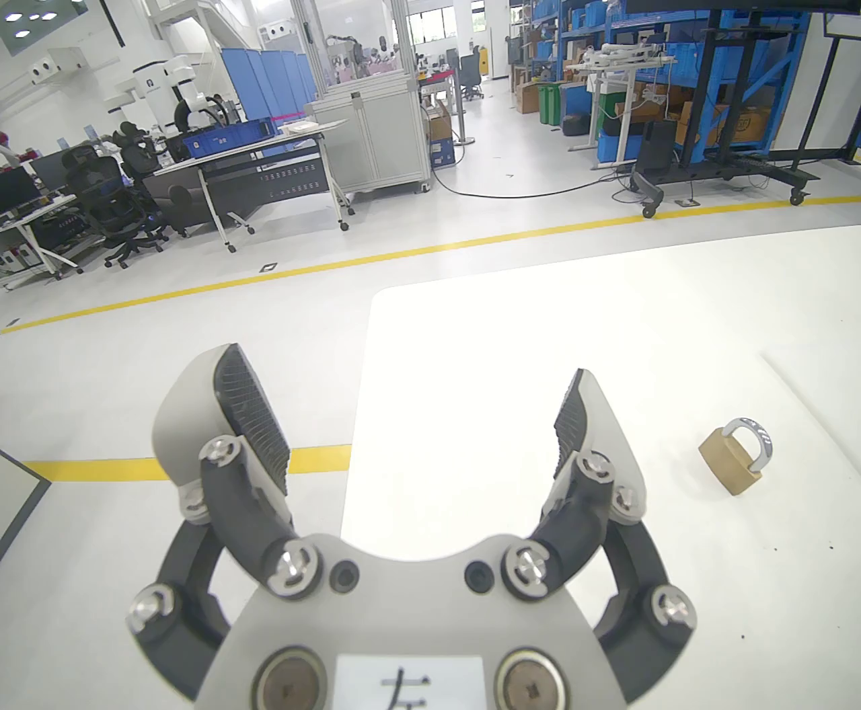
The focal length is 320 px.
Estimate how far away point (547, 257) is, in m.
1.846
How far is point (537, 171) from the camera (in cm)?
294.1
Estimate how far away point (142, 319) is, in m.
2.232
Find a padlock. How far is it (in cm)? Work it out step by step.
Position in the image: (730, 459)
Edges: (721, 428), (759, 478)
Size in pixels = √((759 - 721)² + (478 - 428)²) = 63 px
Real size ≈ 4.4 cm
Depth = focal length · real size / size in pixels = 320 · 4.4 / 63 = 22.3 cm
